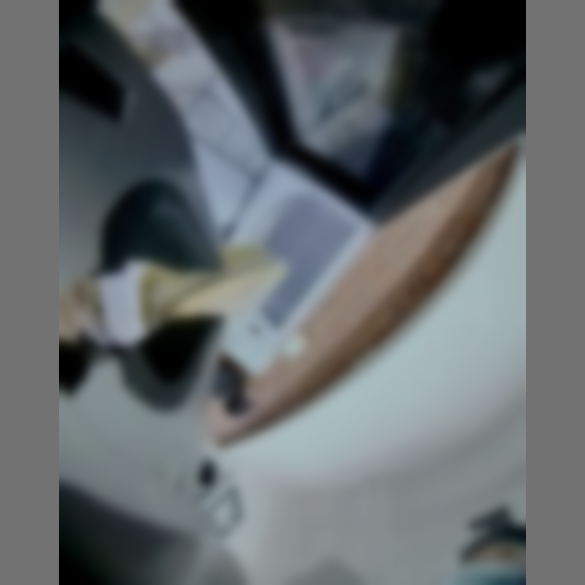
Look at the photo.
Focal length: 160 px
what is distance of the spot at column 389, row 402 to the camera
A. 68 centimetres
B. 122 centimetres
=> A
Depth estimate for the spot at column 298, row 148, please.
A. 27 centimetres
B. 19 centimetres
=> B
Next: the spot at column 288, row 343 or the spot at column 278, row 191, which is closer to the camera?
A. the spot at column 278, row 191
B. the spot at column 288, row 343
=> A
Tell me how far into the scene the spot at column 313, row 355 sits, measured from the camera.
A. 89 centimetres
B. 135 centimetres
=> A
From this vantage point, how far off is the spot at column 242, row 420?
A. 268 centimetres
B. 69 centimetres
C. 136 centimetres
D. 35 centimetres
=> C
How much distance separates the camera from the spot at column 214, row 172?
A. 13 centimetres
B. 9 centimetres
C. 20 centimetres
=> C
